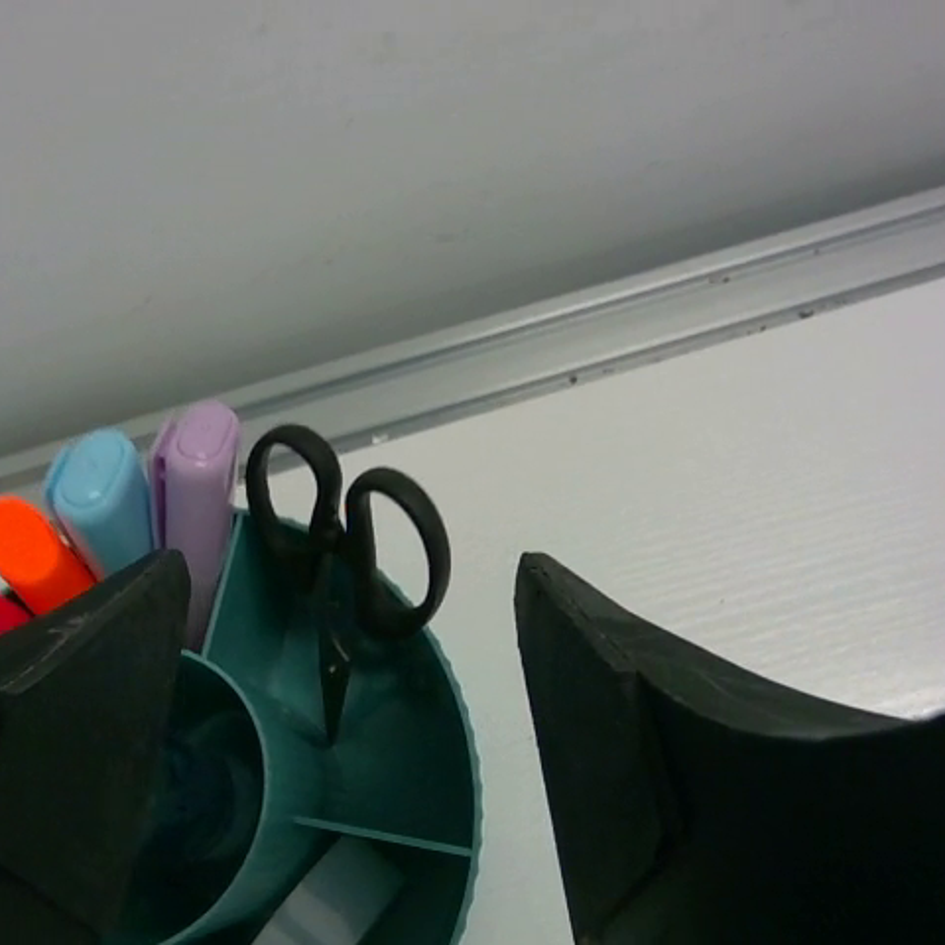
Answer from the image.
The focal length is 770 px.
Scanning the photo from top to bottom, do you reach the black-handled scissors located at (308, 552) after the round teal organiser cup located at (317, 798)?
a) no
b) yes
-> a
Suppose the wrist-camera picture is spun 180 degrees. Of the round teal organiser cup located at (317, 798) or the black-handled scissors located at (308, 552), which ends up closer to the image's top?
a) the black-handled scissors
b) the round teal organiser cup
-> b
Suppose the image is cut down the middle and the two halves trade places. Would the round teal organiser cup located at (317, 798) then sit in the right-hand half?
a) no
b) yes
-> b
